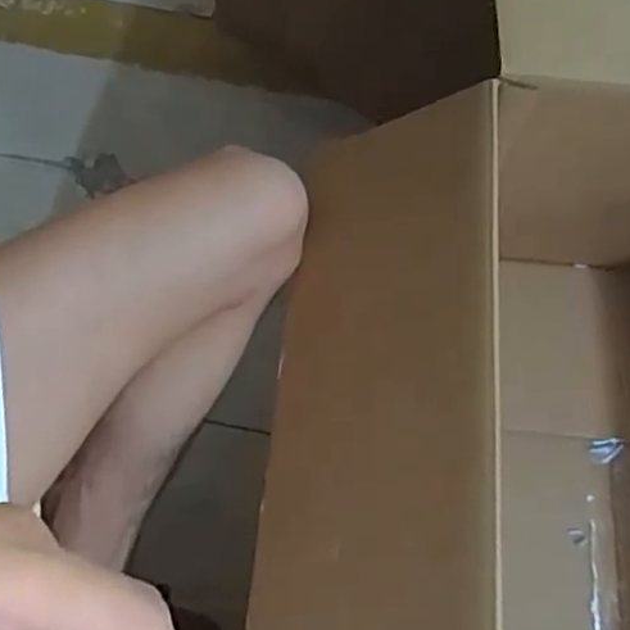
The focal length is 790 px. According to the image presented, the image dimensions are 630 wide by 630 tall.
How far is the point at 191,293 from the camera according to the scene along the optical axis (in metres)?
0.533

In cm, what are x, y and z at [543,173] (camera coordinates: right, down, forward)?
(18.4, -11.5, 62.3)

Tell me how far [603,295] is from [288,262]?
0.387 metres

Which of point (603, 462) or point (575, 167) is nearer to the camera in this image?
point (575, 167)

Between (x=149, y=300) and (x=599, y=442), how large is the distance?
451mm

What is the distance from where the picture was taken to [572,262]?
794mm

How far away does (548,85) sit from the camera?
53.3 centimetres

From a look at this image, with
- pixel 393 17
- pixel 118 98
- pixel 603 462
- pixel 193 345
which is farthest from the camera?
pixel 118 98

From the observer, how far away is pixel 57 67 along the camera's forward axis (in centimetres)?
112.2

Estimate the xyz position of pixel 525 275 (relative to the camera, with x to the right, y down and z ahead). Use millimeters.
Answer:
(212, -43, 797)

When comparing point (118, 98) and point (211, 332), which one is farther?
point (118, 98)

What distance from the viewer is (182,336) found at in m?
0.557

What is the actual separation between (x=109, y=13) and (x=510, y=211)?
0.786 m

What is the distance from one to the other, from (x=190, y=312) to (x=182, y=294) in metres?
0.019

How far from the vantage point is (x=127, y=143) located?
42.31 inches

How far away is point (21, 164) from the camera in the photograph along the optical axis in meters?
1.081

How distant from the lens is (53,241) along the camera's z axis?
1.695 feet

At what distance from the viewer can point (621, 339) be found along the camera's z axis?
2.598 feet

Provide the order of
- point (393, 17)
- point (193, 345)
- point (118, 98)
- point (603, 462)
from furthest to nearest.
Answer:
point (118, 98), point (393, 17), point (603, 462), point (193, 345)

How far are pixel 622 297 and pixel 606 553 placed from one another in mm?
243

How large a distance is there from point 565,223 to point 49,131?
29.03 inches

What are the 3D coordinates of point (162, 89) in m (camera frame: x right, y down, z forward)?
(-0.222, -0.328, 1.104)

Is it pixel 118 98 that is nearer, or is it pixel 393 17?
pixel 393 17
